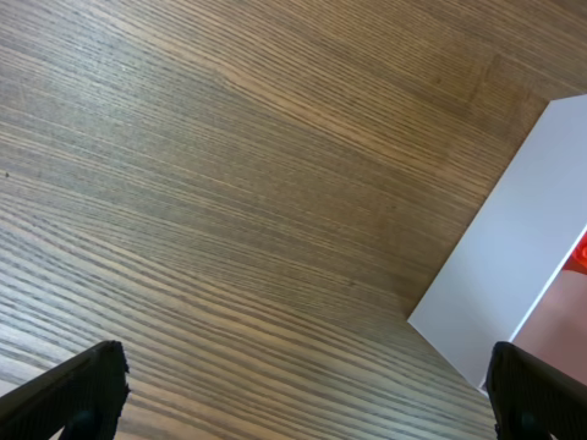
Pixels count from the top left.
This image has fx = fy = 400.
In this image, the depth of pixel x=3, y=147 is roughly 24.2 cm.
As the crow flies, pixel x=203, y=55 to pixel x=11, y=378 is 24.3 cm.
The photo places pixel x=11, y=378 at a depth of 26.4 cm.
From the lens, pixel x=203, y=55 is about 24.7 cm away.
